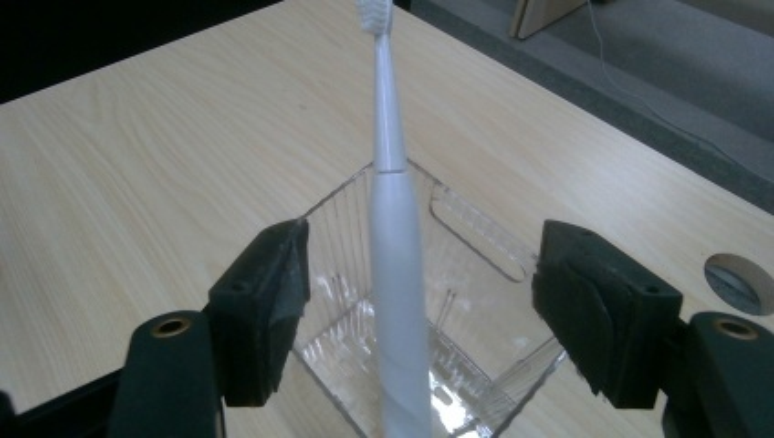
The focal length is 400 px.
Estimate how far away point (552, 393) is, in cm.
23.5
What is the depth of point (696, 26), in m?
1.530
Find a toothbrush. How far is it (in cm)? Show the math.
Location: (397, 243)
Endpoints: (371, 220), (417, 217)
Apparent size = √((417 − 371)² + (220 − 217)²) = 46 px
Physical size ≈ 1.9 cm
Distance from the camera = focal length × physical size / apparent size = 400 × 1.9 / 46 = 16.5 cm
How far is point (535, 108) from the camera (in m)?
0.383
